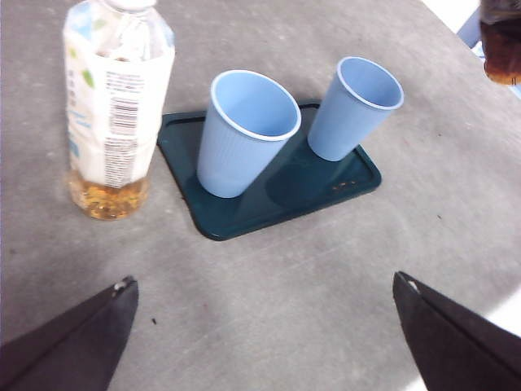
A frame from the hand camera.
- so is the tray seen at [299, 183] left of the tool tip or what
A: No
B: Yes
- A: No
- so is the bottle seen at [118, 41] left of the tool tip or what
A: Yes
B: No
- A: Yes
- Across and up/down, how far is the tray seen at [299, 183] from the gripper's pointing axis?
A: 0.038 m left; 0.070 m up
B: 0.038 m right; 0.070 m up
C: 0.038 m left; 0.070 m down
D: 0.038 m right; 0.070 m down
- D: 0.038 m right; 0.070 m down
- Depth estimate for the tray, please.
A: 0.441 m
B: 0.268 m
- A: 0.441 m
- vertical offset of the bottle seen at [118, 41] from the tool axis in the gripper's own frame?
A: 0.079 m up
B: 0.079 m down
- A: 0.079 m up
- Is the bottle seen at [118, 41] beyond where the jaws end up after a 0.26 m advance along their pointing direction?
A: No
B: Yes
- A: No
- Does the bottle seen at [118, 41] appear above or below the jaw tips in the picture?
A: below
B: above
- B: above
